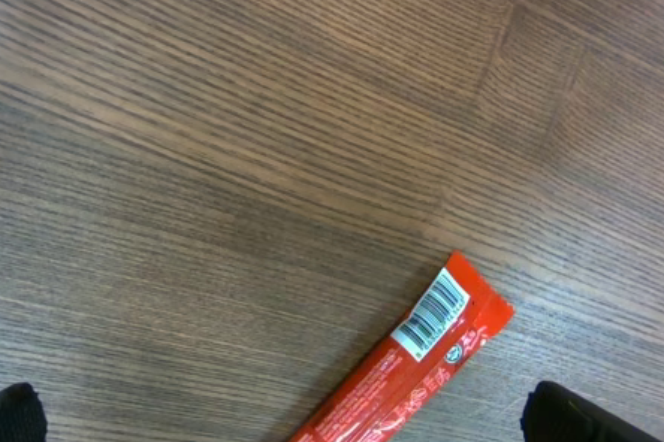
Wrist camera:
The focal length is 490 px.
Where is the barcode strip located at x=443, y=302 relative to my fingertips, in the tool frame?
Right: 58 mm / down: 27 mm / forward: 78 mm.
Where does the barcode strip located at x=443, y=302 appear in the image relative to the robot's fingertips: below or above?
Above.
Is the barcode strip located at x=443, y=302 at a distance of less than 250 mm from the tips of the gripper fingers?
Yes.
